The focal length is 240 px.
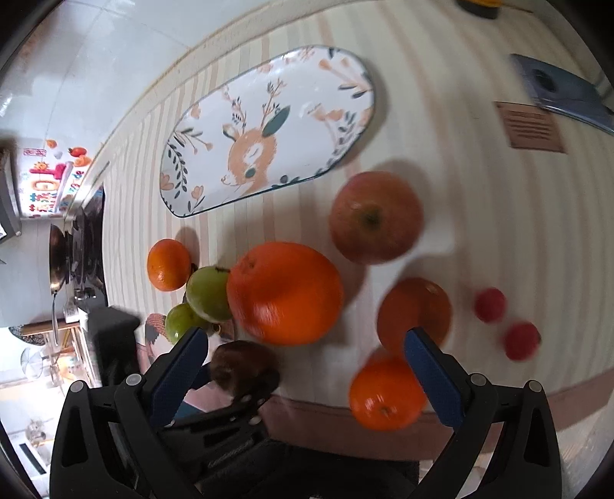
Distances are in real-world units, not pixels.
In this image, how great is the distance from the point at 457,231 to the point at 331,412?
0.20 metres

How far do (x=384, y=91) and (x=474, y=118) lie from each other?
84mm

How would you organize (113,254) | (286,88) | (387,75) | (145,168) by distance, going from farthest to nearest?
1. (113,254)
2. (145,168)
3. (286,88)
4. (387,75)

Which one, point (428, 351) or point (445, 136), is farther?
point (445, 136)

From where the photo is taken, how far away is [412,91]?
0.505ft

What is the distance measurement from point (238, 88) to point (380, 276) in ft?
0.83

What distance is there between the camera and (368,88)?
0.479 feet

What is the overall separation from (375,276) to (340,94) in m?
0.16

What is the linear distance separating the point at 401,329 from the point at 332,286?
0.171 ft

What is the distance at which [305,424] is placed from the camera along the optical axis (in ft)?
0.70

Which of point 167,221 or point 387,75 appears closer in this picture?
point 387,75

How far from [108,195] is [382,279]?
24.82 inches

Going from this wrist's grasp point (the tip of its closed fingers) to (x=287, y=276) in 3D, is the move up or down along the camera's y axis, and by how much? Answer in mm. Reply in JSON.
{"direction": "up", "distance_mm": 27}

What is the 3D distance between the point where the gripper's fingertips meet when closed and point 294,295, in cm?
2.3

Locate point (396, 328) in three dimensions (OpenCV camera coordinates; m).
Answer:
(0.057, 0.042, 0.136)

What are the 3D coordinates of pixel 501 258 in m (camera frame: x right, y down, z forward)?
(0.150, -0.002, 0.136)

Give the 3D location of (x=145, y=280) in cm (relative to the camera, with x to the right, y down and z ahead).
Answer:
(-26.9, 3.2, 33.4)

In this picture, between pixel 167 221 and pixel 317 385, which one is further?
pixel 167 221

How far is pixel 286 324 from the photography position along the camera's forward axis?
14.5 centimetres

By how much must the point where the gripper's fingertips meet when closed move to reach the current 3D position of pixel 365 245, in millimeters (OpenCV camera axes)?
(32, -45, 0)

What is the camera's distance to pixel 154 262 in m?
0.23

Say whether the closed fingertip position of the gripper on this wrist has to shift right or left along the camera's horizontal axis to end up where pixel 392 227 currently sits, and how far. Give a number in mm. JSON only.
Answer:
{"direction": "right", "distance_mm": 46}

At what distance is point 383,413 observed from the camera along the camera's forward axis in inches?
5.35

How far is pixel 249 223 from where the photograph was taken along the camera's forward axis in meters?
0.23

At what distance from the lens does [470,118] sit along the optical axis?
0.444 ft

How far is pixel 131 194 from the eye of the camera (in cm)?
35.7

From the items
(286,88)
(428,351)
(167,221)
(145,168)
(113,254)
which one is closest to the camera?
(428,351)
